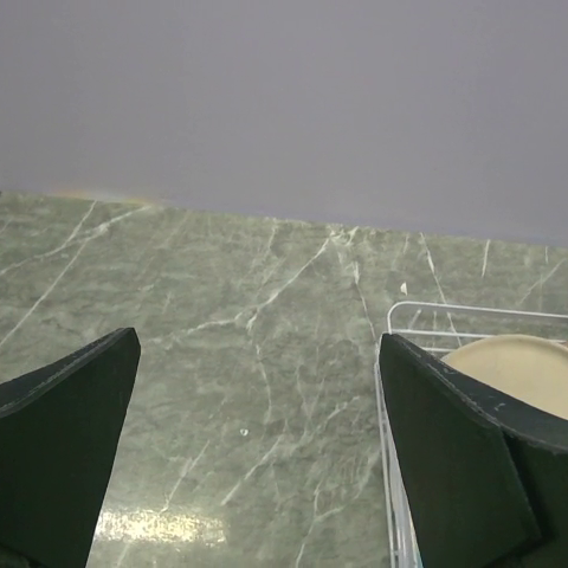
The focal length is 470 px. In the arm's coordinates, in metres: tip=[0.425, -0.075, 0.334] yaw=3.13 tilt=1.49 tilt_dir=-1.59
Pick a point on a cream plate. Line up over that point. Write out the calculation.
Cream plate: at (542, 373)
Where the gripper would land: (225, 511)
Gap right in the picture ~ 0.226 m
Gap up in the picture ~ 0.078 m
Picture right, in the arm's axes = (cos(yaw), sin(yaw)) = (cos(3.13), sin(3.13)) = (-1.000, 0.012)
Picture up, in the arm's axes = (-sin(yaw), cos(yaw)) = (-0.012, -1.000)
Move = gap right * picture right + gap up * picture up = 0.226 * (-1.000, 0.012) + 0.078 * (-0.012, -1.000) = (-0.227, -0.075) m
Goal = tip + move = (0.425, -0.075) + (-0.227, -0.075) = (0.198, -0.150) m
Distance to move = sqrt((-0.227)**2 + (-0.075)**2) = 0.239 m
Lined up already (within 0.02 m)? 0.239 >= 0.02, so no
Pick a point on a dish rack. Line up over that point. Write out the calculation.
Dish rack: at (408, 318)
Where the gripper would land: (225, 511)
Gap right in the picture ~ 0.194 m
Gap up in the picture ~ 0.208 m
Picture right, in the arm's axes = (cos(yaw), sin(yaw)) = (cos(3.13), sin(3.13)) = (-1.000, 0.012)
Picture up, in the arm's axes = (-sin(yaw), cos(yaw)) = (-0.012, -1.000)
Move = gap right * picture right + gap up * picture up = 0.194 * (-1.000, 0.012) + 0.208 * (-0.012, -1.000) = (-0.196, -0.206) m
Goal = tip + move = (0.425, -0.075) + (-0.196, -0.206) = (0.229, -0.281) m
Distance to move = sqrt((-0.196)**2 + (-0.206)**2) = 0.284 m
Lined up already (within 0.02 m)? 0.284 >= 0.02, so no
